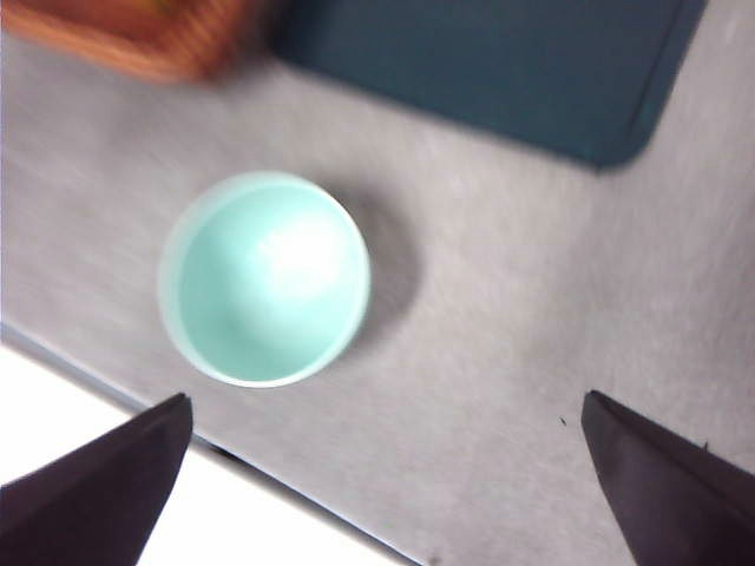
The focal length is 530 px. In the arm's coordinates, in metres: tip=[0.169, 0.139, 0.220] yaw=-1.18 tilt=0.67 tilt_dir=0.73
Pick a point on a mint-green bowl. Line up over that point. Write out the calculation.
Mint-green bowl: pixel (266, 280)
Spot straight below the gripper: (473, 415)
Error right in the image: about -0.129 m
Error up in the image: about 0.085 m
Image right, in the arm's axes = (cos(yaw), sin(yaw)) = (cos(-1.18), sin(-1.18)) = (0.381, -0.925)
Image up, in the arm's axes = (-sin(yaw), cos(yaw)) = (0.925, 0.381)
Move = error right * image right + error up * image up = -0.129 * (0.381, -0.925) + 0.085 * (0.925, 0.381) = (0.029, 0.152) m
New position = tip + move = (0.169, 0.139) + (0.029, 0.152) = (0.198, 0.291) m
Length of the move = sqrt(0.029^2 + 0.152^2) = 0.155 m
Already lined up (within 0.02 m)? 0.155 >= 0.02, so no
